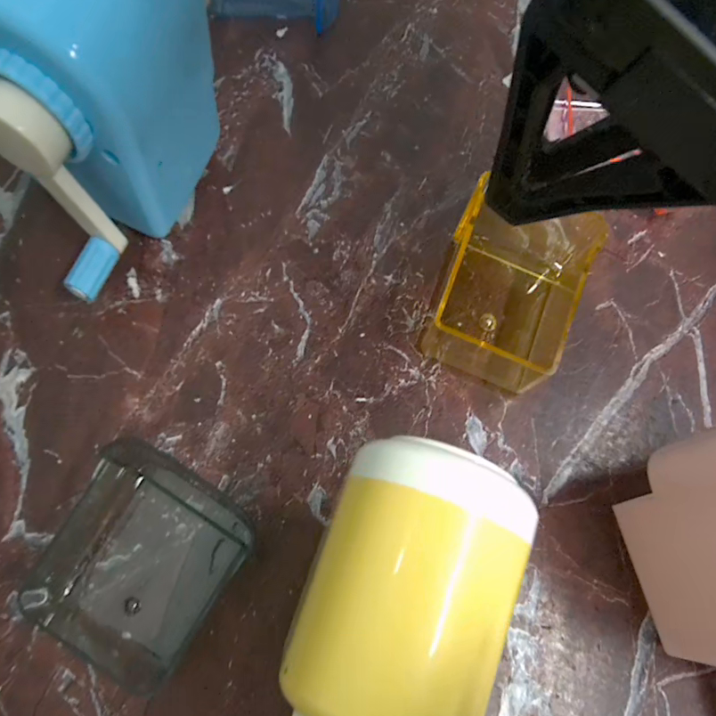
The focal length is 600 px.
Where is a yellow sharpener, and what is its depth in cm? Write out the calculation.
Position in the image: (409, 618)
Endpoints: (291, 628), (493, 687)
Size in pixels = √((493 - 291)² + (687 - 628)²) = 210 px
True size ≈ 4.6 cm
Distance from the camera = focal length · true size / size in pixels = 600 · 4.6 / 210 = 13.1 cm
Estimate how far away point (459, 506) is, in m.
0.130
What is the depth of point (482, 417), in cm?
22.5
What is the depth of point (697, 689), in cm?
20.9
